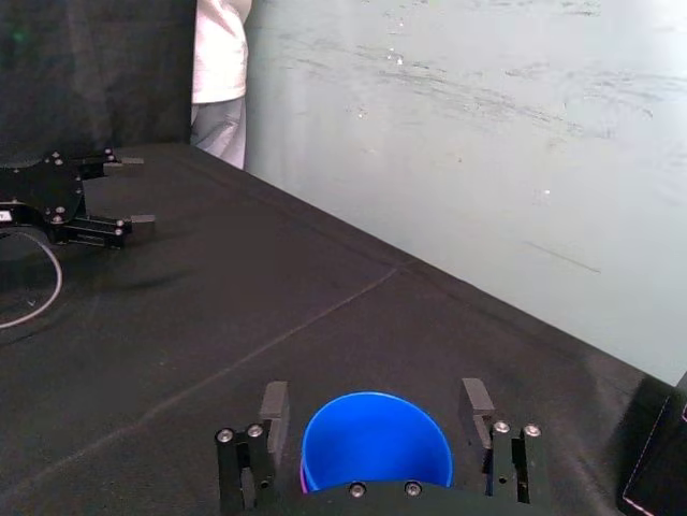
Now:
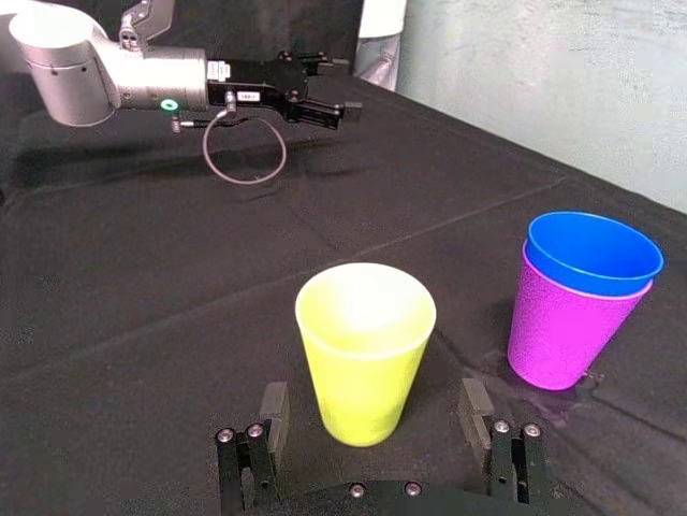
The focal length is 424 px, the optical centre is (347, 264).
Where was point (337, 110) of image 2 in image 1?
[120, 227]
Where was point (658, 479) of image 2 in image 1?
out of view
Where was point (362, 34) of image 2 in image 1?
[197, 100]
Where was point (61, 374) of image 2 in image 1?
out of view
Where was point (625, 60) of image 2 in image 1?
[448, 136]
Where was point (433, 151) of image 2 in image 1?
[263, 242]
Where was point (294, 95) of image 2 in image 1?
[59, 213]
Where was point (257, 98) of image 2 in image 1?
[6, 217]
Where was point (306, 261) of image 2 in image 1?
[73, 439]
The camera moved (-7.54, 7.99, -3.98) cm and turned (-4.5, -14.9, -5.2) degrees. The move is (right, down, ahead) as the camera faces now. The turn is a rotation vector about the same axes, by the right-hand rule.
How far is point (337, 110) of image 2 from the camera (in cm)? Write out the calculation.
Match in image 1: (120, 227)
Lens distortion: small
Corrected for the turn = (120, 227) rotated by (4.5, 14.9, 5.2) degrees = (251, 184)
Disparity in x = 251 − 337 = -86 px
Pixels from centre = 251 − 347 = -96 px
Depth = (focal length × move right − pixels from centre × move ahead) ÷ disparity = (424 × (-7.54) − (-96) × (-3.98)) ÷ (-86) = (-3196.96 − 382.08) ÷ (-86) = -3579.04 ÷ (-86) = 41.6 cm
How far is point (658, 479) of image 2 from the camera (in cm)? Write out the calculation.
Match in image 1: out of view, so can't triangulate
Depth ≈ 21.1 cm
